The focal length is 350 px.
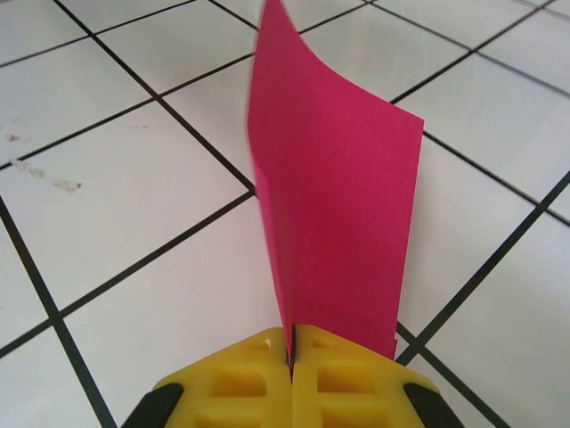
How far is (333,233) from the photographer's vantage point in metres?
0.144

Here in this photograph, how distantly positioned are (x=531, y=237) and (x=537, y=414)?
0.076m

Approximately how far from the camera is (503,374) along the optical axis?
0.416ft

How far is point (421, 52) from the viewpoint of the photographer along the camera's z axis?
9.90 inches

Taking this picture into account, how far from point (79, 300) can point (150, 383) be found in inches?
1.88

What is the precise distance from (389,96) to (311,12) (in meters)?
0.119

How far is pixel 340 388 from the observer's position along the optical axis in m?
0.073

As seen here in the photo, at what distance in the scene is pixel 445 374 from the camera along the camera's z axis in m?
0.127

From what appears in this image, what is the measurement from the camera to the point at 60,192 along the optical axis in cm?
17.6

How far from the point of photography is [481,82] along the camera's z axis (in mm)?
230

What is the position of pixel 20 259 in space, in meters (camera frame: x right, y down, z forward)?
(-0.117, 0.019, 0.153)

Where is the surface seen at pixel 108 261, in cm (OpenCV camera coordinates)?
(-7.7, 1.9, 15.3)

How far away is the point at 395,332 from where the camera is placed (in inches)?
5.36

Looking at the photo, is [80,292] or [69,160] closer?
[80,292]

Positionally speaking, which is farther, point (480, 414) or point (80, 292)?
point (80, 292)

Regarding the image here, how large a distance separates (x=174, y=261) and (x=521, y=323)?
14.5cm

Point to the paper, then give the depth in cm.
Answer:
(343, 214), 14.9 cm

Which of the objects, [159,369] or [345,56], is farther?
[345,56]
